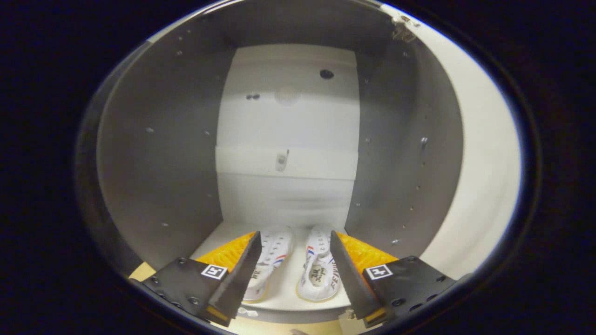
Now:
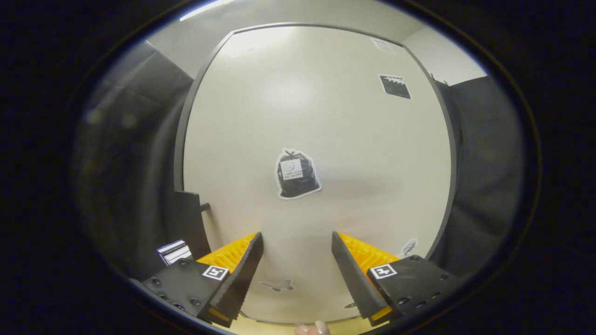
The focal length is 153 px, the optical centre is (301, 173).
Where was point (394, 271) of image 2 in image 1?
on the gripper
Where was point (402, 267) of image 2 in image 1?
on the gripper
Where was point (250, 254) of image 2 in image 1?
on the gripper
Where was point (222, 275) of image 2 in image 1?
on the gripper
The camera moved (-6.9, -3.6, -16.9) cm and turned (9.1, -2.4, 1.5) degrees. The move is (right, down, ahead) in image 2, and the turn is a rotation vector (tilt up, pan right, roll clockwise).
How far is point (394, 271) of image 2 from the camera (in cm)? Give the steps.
Same point in image 1: it moves with the camera, so can't triangulate
Estimated depth ≈ 5.9 cm
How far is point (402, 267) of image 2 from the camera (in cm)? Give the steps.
Same point in image 1: it moves with the camera, so can't triangulate
Estimated depth ≈ 6.1 cm
